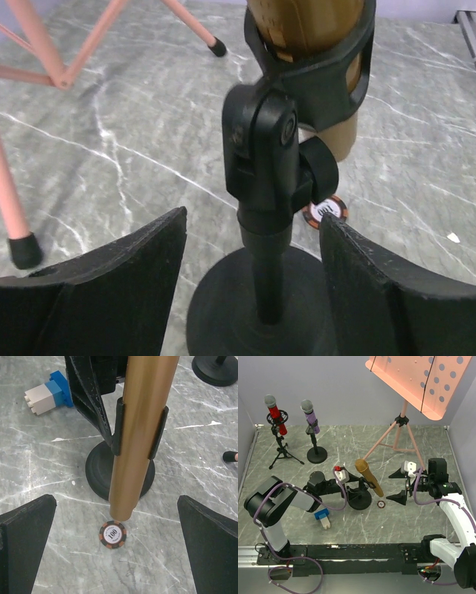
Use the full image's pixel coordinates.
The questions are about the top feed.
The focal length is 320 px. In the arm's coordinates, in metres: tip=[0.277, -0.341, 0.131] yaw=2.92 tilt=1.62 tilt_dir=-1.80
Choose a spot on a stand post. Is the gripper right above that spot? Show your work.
Stand post: pixel (267, 256)
Going straight down, the gripper lands at: (252, 217)
Offset right in the picture ≈ 0.007 m
Offset up in the picture ≈ -0.018 m
Picture right, in the arm's axes = (cos(yaw), sin(yaw)) = (cos(2.92), sin(2.92)) = (-0.976, 0.220)
Picture up, in the arm's axes = (-sin(yaw), cos(yaw)) = (-0.220, -0.976)
Move = offset right * picture right + offset up * picture up = 0.007 * (-0.976, 0.220) + (-0.018) * (-0.220, -0.976) = (-0.003, 0.019) m
Target = tip + move = (0.277, -0.341) + (-0.003, 0.019) = (0.274, -0.322) m
Distance to move = sqrt((-0.003)^2 + 0.019^2) = 0.019 m
Lined up (within 0.02 m)? 0.019 < 0.02, so yes
